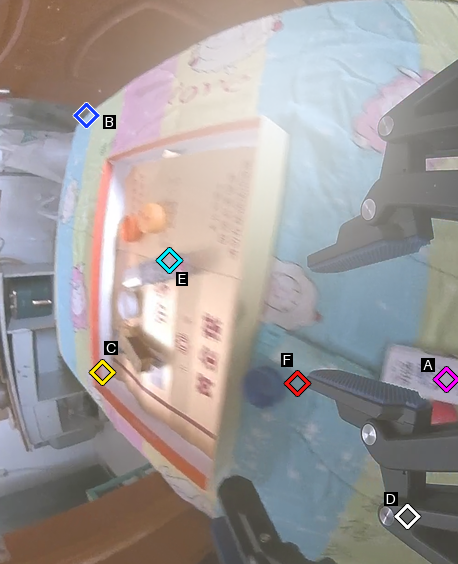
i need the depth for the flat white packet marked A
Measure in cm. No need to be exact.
Roughly 11 cm
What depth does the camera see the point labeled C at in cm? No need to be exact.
Roughly 35 cm
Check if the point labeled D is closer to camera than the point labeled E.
Yes
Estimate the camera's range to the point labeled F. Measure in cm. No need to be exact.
Roughly 18 cm
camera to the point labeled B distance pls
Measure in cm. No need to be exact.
Roughly 119 cm
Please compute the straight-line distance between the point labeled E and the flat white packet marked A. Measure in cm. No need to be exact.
Roughly 21 cm
